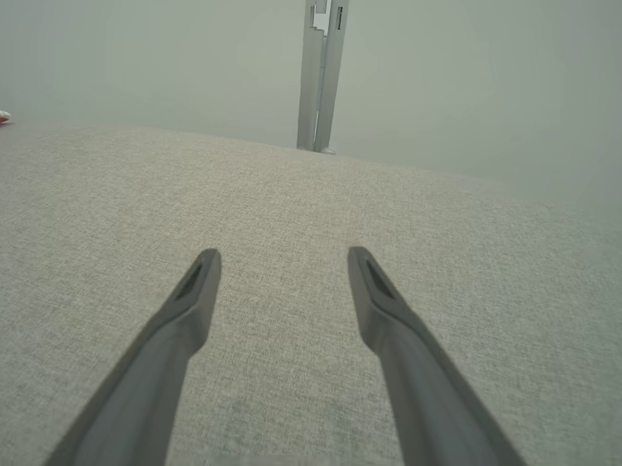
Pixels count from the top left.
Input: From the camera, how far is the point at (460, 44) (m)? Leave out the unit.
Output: 0.526
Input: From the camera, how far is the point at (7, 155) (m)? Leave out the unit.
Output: 0.322
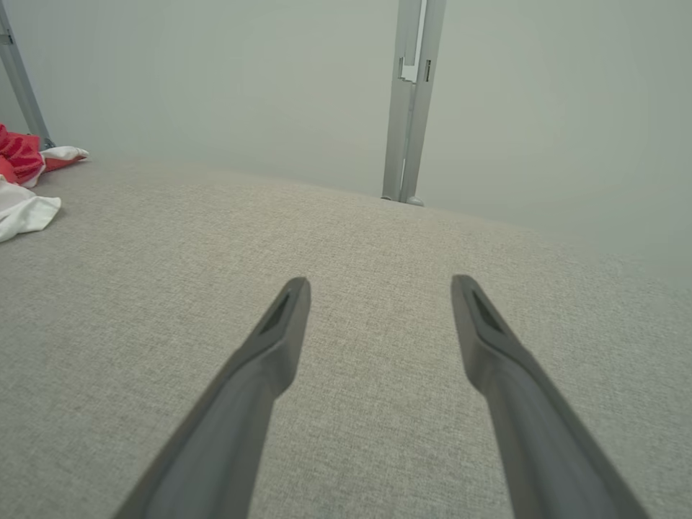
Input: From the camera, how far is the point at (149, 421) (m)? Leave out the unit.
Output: 0.196
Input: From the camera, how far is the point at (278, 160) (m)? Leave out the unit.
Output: 0.753
